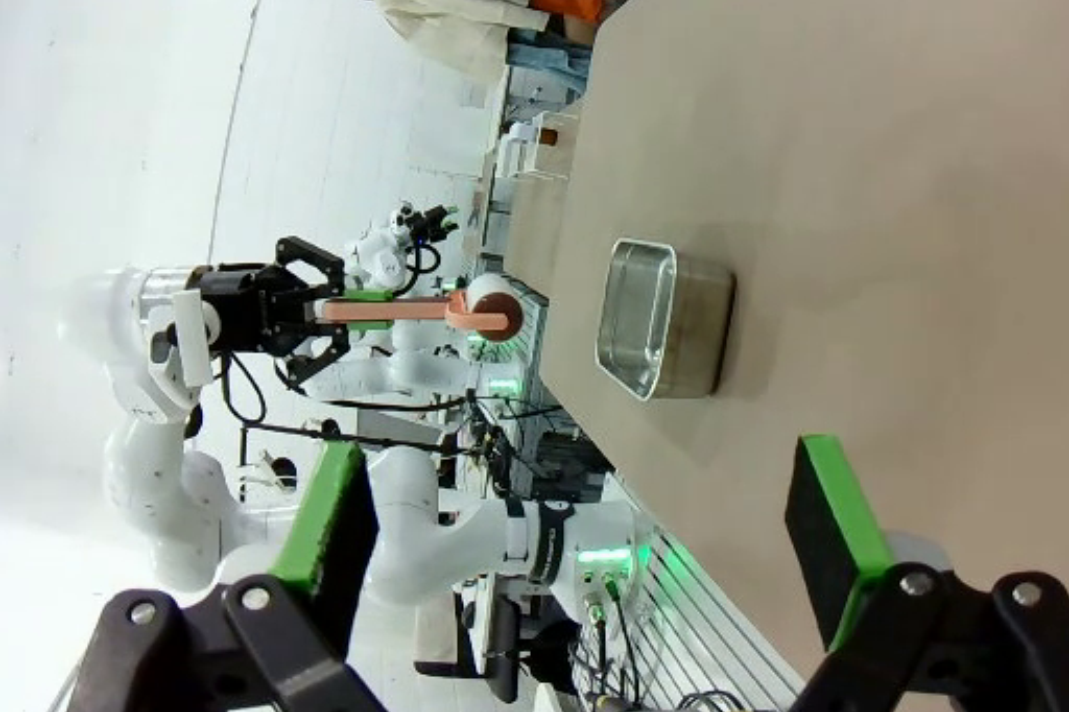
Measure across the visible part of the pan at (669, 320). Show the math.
True size ≈ 11.6 cm
Opposite edges: (650, 399), (676, 251)
Size in the image = sqrt((676 - 650)^2 + (399 - 251)^2) = 150 px
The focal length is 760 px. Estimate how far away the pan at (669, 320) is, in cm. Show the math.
Depth = focal length * true size / size in the image = 760 * 11.6 / 150 = 58.8 cm
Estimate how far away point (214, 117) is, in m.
4.006
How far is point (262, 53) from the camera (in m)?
4.056
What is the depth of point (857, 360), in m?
0.420
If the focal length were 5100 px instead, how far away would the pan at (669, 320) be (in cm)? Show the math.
Depth = focal length * true size / size in the image = 5100 * 11.6 / 150 = 394.4 cm
